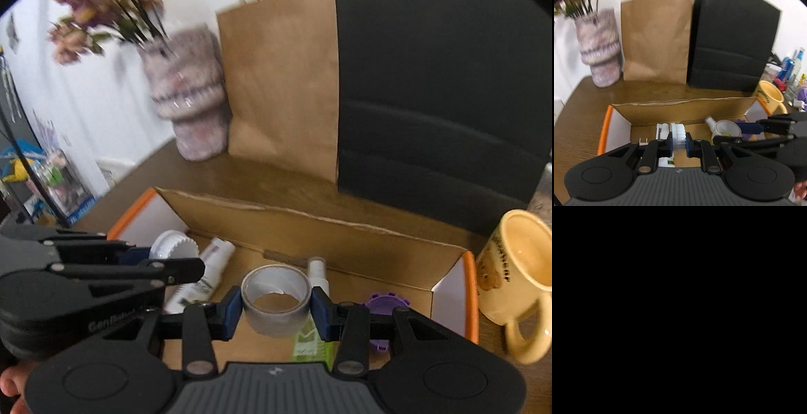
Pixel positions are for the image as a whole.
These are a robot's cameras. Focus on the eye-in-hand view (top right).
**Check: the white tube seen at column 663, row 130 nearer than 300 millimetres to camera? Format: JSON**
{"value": true}

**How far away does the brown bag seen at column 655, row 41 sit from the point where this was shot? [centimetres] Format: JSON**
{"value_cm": 28.4}

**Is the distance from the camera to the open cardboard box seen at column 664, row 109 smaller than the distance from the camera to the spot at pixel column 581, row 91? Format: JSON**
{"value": true}

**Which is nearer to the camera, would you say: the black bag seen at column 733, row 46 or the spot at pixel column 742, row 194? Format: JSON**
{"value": "spot at pixel column 742, row 194"}

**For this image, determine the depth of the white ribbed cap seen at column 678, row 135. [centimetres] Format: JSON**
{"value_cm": 13.4}

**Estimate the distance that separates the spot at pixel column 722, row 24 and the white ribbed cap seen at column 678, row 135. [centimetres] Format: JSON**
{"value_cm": 27.0}

